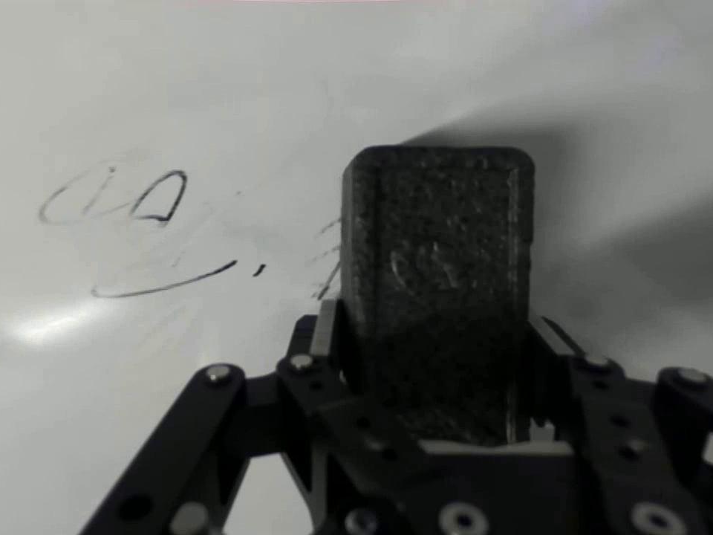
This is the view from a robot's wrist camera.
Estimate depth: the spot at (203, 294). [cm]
about 16.8 cm

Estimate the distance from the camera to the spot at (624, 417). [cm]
about 10.2 cm

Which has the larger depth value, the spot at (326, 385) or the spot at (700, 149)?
the spot at (700, 149)

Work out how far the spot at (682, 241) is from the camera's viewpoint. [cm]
about 20.3 cm

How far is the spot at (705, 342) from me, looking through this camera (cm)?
about 20.5 cm

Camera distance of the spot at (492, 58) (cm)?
about 18.5 cm

